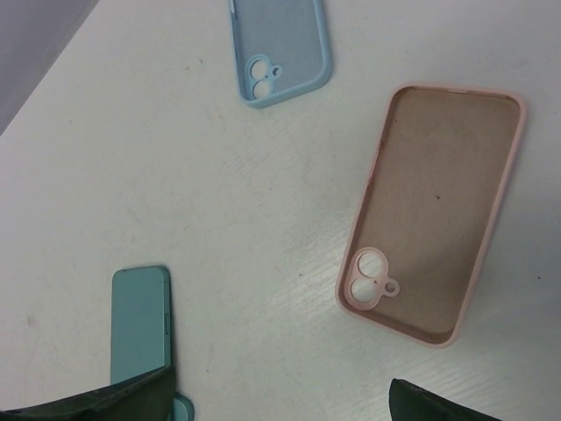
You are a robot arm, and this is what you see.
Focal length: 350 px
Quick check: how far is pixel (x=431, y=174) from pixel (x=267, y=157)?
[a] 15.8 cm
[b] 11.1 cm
b
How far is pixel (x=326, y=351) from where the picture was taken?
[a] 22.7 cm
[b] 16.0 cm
a
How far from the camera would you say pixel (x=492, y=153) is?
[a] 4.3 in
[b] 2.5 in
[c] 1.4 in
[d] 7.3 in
d
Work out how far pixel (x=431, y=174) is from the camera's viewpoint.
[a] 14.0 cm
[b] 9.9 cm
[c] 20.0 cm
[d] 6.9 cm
c
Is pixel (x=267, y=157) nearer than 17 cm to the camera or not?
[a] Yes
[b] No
b
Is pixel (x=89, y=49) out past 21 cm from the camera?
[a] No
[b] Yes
b
